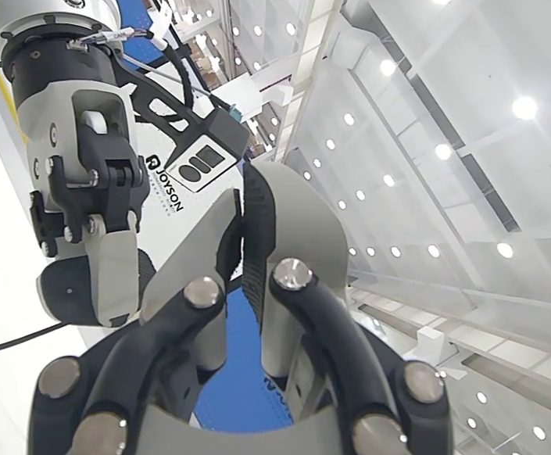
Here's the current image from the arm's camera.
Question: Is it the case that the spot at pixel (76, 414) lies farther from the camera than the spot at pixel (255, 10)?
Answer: no

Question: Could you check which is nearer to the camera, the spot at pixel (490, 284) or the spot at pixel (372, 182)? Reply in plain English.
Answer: Comparing the spot at pixel (490, 284) with the spot at pixel (372, 182), the nearer to the camera is the spot at pixel (490, 284).

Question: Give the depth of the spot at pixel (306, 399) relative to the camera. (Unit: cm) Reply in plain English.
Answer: In camera coordinates, the spot at pixel (306, 399) has a depth of 8 centimetres.

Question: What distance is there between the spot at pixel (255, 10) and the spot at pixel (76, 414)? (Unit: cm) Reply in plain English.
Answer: The spot at pixel (255, 10) and the spot at pixel (76, 414) sit about 541 centimetres from each other.

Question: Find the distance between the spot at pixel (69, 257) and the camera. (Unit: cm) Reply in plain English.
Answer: The image puts the spot at pixel (69, 257) at a depth of 21 centimetres.

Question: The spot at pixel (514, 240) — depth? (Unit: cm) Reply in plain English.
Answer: Along the camera's viewing axis, the spot at pixel (514, 240) is 352 centimetres out.

